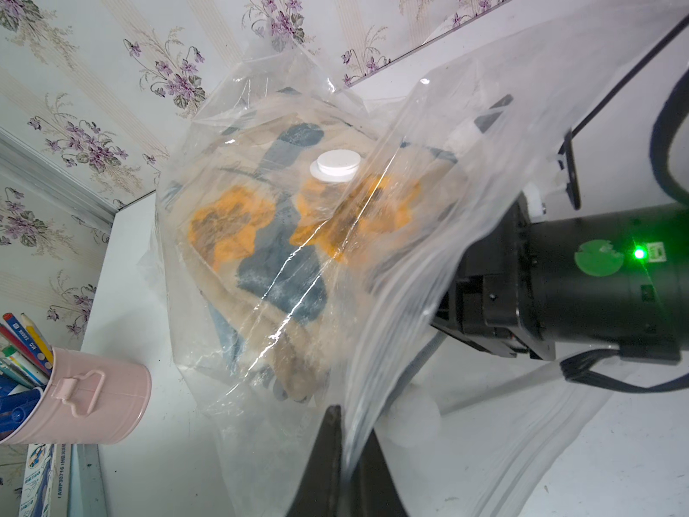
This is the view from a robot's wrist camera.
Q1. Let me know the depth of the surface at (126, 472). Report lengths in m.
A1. 0.343 metres.

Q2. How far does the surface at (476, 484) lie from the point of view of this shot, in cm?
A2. 23.1 centimetres.

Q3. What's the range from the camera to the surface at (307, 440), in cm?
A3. 28.1 centimetres.

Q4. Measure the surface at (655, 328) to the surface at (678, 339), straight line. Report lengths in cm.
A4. 0.8 centimetres.

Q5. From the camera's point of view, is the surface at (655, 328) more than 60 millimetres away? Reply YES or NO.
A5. YES.

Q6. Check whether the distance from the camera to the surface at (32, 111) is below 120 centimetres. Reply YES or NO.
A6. YES.

